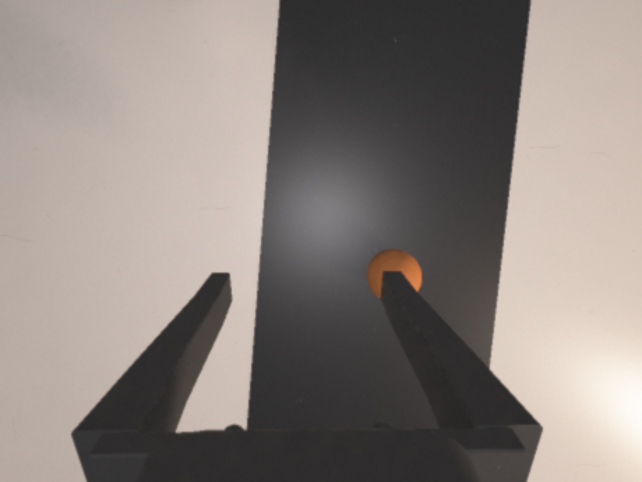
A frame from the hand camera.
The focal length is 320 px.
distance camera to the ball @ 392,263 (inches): 9.6
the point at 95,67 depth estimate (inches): 9.7
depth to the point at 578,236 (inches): 11.4
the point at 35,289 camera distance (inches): 10.6
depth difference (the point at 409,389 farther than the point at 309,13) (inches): 1.9
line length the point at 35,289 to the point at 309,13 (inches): 13.1
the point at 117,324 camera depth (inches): 10.9
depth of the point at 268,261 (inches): 10.9
